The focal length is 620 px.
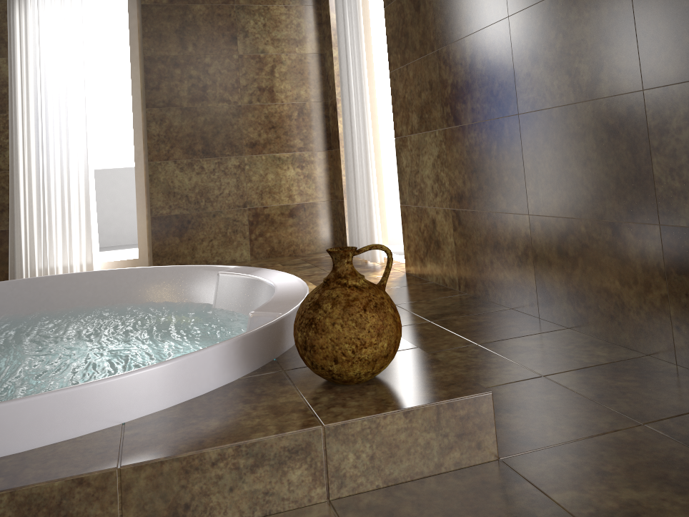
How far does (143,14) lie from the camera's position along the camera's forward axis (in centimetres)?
391

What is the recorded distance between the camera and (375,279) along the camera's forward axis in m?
3.23

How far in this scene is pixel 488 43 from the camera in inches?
89.0

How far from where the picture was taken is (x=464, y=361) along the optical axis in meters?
1.86

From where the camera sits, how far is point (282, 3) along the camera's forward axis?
13.7 feet

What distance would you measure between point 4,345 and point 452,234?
69.2 inches

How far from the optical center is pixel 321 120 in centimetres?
436

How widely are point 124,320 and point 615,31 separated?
6.28 ft

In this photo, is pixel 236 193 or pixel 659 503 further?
pixel 236 193

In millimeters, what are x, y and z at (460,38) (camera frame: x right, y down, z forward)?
(488, -900, 2453)

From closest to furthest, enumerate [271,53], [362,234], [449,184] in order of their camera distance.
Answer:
[449,184] < [362,234] < [271,53]

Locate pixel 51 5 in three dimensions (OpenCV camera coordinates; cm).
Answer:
(-190, -160, 371)

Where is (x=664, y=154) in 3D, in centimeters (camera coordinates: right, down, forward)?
(83, -26, 158)

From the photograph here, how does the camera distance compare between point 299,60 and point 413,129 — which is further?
point 299,60

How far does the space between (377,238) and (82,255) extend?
6.13 ft

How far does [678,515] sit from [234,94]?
12.0 feet

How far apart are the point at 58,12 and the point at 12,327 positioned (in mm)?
2366

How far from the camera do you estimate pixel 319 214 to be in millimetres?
4435

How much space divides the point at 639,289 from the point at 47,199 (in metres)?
3.40

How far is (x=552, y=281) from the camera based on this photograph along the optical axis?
84.3 inches

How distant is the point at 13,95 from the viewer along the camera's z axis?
3740mm

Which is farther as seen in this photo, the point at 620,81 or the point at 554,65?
the point at 554,65

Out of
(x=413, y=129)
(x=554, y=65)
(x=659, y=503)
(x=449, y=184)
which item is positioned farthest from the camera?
(x=413, y=129)
